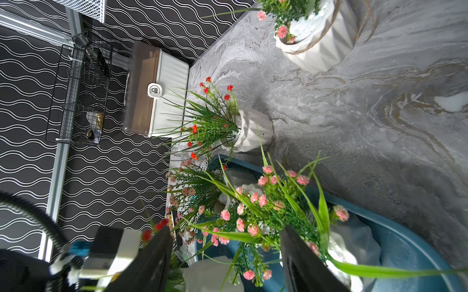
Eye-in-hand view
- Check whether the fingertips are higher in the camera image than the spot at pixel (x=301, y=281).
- Yes
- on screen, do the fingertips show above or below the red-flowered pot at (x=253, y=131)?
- Below
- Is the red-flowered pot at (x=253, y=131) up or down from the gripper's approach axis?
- Down
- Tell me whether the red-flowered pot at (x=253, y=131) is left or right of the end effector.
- Right
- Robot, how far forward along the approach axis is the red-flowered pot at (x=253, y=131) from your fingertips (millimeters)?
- 214 millimetres
